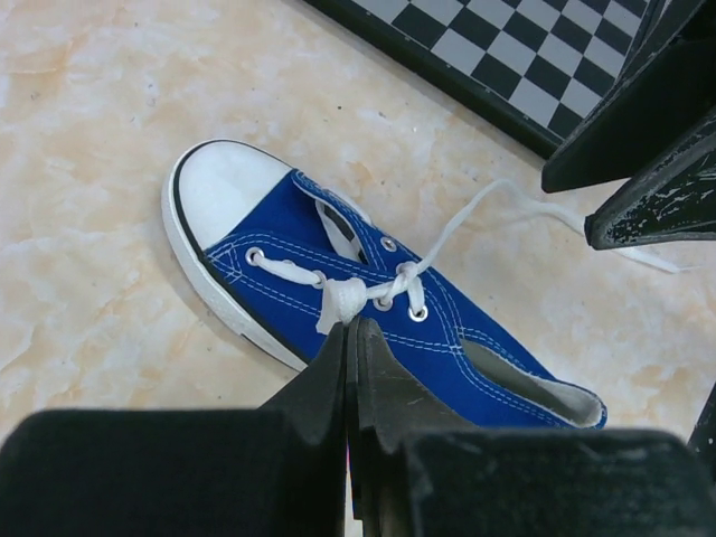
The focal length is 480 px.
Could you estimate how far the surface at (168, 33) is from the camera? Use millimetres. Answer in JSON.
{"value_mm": 334}

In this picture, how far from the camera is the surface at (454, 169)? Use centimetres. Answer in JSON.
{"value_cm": 35.3}

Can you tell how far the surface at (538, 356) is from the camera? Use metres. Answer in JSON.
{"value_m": 0.309}

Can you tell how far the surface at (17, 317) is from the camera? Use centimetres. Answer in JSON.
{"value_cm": 23.7}

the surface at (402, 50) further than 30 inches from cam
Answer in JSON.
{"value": false}

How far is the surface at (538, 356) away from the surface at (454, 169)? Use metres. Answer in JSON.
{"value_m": 0.143}

